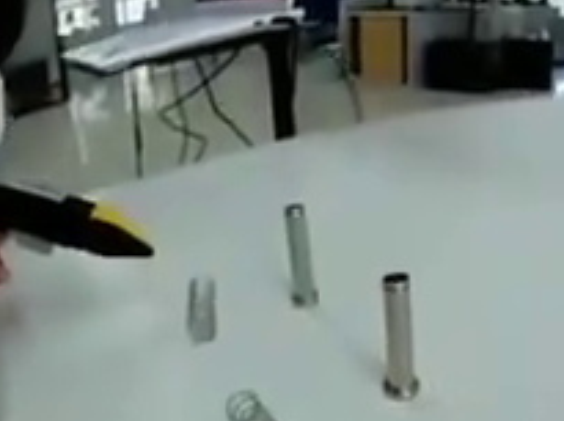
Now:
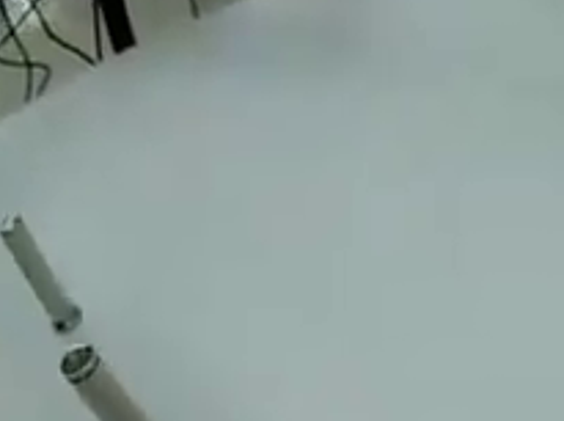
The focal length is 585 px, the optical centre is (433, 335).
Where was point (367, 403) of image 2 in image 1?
[554, 369]
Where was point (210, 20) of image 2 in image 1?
[373, 127]
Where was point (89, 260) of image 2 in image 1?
[314, 266]
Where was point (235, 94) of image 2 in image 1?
[418, 183]
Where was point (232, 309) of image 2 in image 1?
[447, 309]
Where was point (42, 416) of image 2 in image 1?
[285, 352]
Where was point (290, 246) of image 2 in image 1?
[486, 280]
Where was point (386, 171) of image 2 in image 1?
[551, 248]
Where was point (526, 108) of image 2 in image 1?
out of view
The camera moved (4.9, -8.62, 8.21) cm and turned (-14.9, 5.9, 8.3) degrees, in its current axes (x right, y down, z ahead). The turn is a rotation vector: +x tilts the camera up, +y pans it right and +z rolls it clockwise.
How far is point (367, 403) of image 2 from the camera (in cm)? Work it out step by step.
Match in image 1: (554, 369)
Lens distortion: small
Without the rotation = (554, 369) rotated by (14.9, -5.9, -8.3) degrees = (487, 203)
Disparity in y = 203 - 403 = -200 px
Pixels from centre = 203 - 335 = -132 px
Depth = (focal length * move down - pixels from centre * move ahead) / disparity = (585 * (-8.62) - (-132) * 8.21) / (-200) = (-5042.7 - (-1083.72)) / (-200) = -3958.98 / (-200) = 19.8 cm
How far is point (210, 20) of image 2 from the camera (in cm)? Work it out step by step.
Match in image 1: (373, 127)
Lens distortion: too large to triangulate
Estimated depth ~ 52.7 cm
